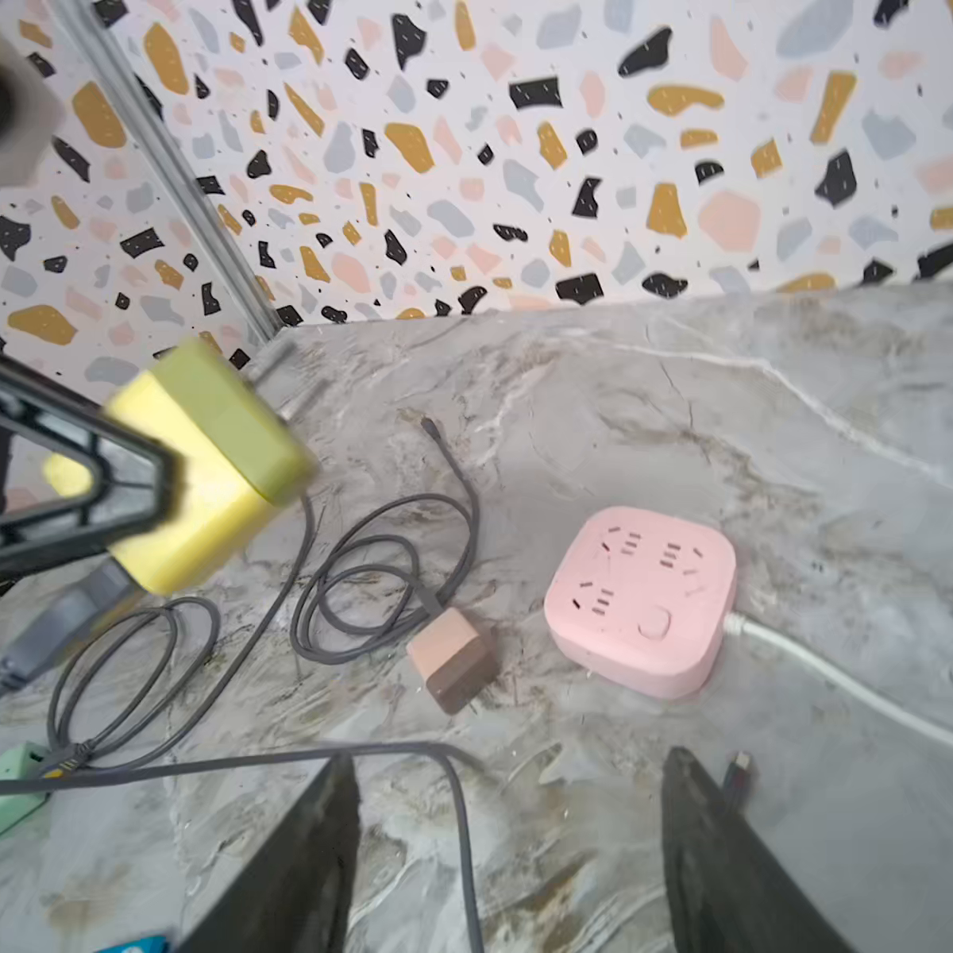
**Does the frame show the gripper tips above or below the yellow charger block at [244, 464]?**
below

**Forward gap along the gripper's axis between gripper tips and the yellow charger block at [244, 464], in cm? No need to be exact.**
5 centimetres

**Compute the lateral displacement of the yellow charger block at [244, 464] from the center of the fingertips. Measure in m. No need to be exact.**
0.06 metres left

